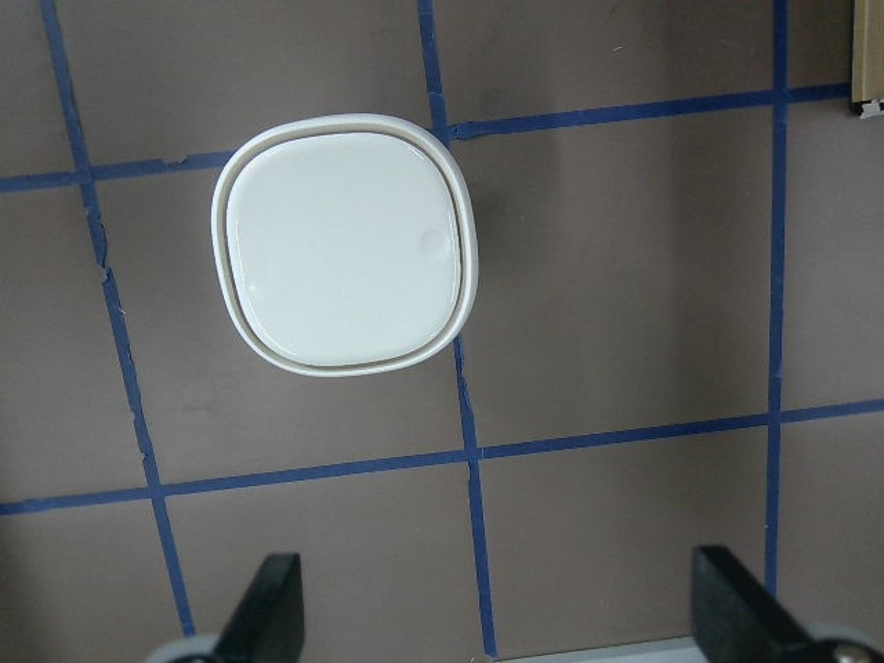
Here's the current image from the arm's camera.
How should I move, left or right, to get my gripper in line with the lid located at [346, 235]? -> Left
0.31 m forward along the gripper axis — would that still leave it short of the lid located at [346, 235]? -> No
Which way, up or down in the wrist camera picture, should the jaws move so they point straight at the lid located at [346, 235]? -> Up
